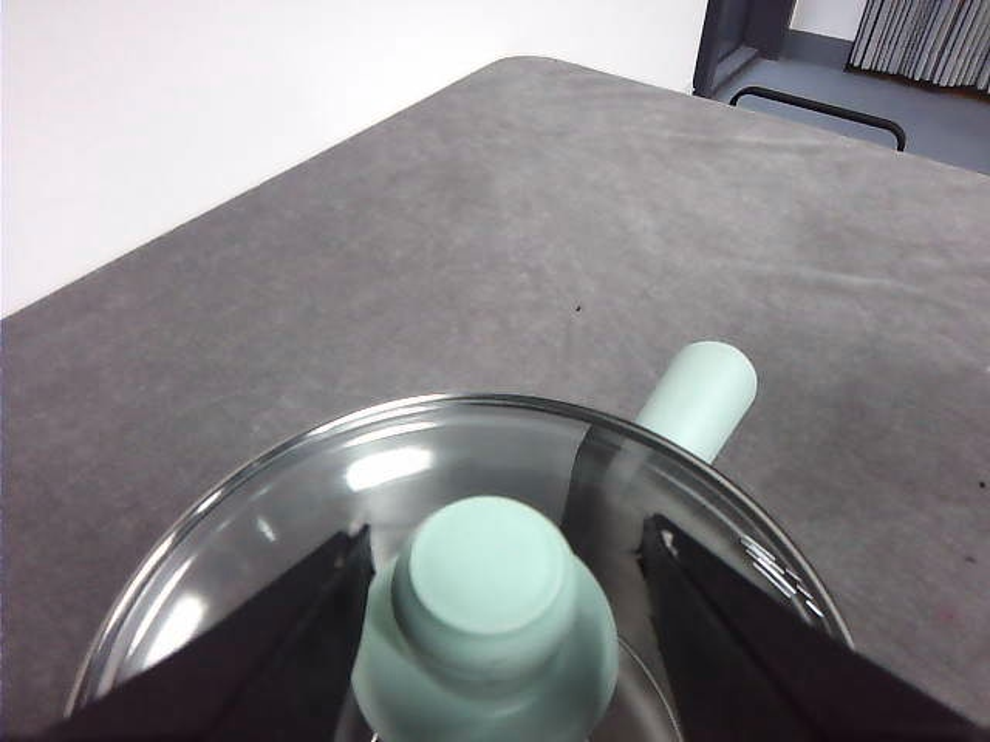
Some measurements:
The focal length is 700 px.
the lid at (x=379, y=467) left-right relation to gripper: left
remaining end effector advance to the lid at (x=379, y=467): 71 millimetres
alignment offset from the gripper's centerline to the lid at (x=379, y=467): 37 millimetres to the left; 24 millimetres down
